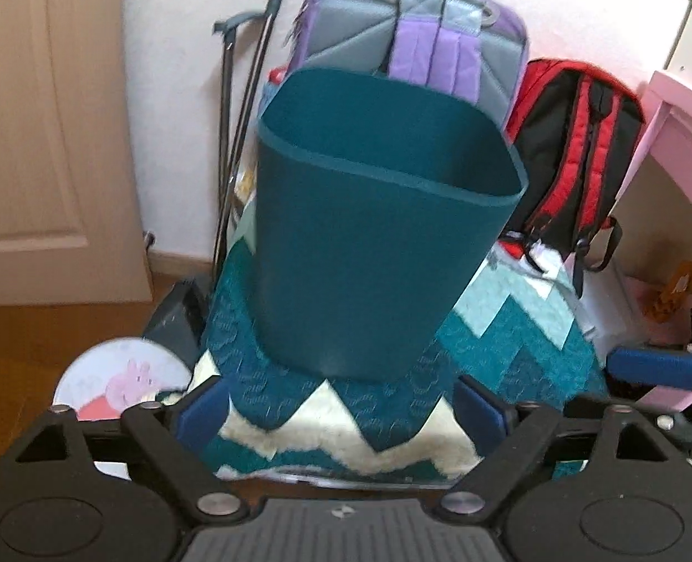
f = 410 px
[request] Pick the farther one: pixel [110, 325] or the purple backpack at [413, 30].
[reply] pixel [110, 325]
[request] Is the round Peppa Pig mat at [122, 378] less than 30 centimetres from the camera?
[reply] nope
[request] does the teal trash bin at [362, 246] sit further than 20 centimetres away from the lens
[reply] yep
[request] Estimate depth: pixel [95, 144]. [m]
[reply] 0.624 metres
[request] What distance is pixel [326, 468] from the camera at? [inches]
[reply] 21.1 inches
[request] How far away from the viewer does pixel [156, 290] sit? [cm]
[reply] 98.3 centimetres
